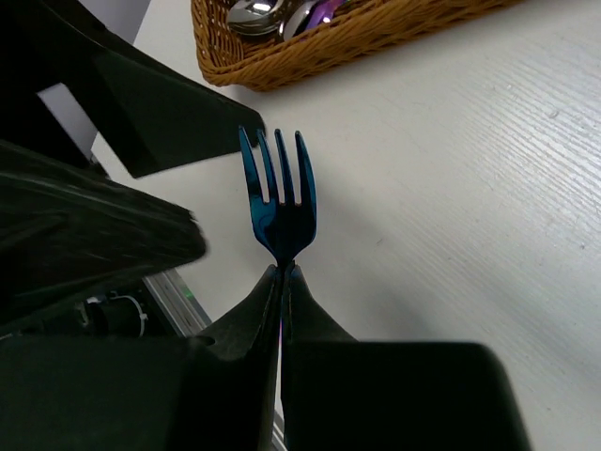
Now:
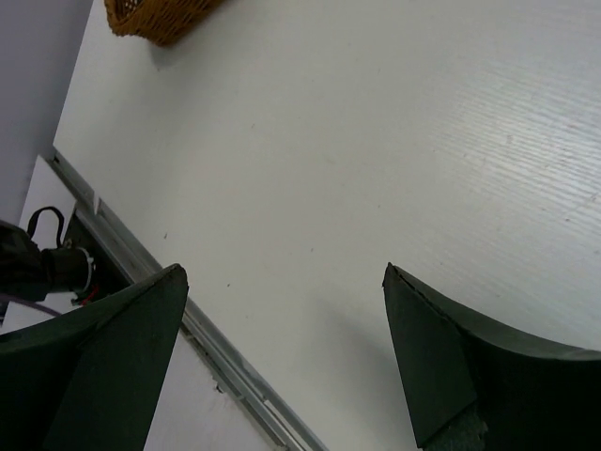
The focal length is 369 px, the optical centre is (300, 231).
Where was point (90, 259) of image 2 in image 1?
[143, 316]
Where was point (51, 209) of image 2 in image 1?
hidden
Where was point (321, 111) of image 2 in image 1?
[485, 266]
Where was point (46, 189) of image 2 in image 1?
hidden
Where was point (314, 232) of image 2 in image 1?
hidden
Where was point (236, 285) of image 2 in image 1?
hidden
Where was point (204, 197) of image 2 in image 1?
hidden
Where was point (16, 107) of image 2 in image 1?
[52, 106]
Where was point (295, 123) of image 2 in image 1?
[443, 265]
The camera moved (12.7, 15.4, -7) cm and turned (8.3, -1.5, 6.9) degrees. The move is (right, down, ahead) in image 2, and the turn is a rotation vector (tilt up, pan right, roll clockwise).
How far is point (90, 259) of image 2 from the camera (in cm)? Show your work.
Match in image 1: (143, 316)
Lens distortion: small
Corrected for the turn = (143, 316) rotated by (-8.3, 1.5, -6.9) degrees = (162, 392)
Parallax in y = 392 - 259 = 133 px
Pixels from centre = 392 - 231 = 161 px
Depth = (focal length * move down - pixels from centre * move ahead) / parallax = (369 * 15.4 - 161 * (-7)) / 133 = (5682.6 - (-1127)) / 133 = 6809.6 / 133 = 51.2 cm
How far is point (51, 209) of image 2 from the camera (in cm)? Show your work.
Match in image 1: hidden, so can't triangulate
Depth by eye ~ 63.1 cm
